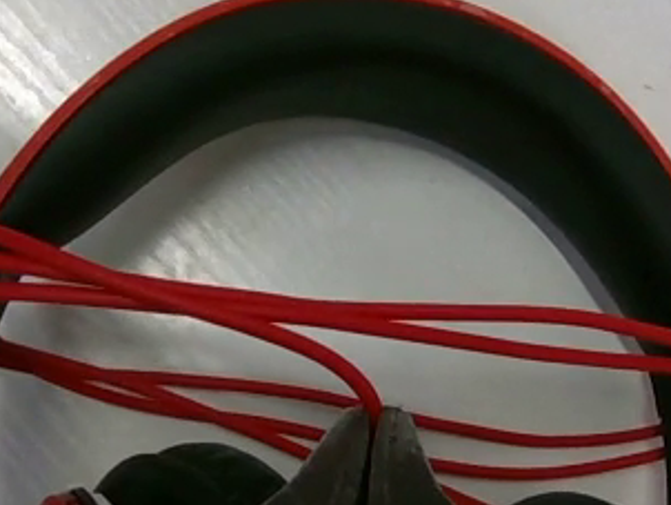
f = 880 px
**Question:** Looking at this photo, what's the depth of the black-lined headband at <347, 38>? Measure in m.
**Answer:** About 0.189m

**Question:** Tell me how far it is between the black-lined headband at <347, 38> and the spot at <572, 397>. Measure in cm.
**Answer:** About 10.1cm

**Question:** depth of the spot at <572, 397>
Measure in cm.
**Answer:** About 21.1cm

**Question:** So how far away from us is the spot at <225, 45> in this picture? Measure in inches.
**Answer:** About 7.3in

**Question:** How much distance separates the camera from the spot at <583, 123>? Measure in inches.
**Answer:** About 7.9in

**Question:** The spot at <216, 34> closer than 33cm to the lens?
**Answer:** Yes

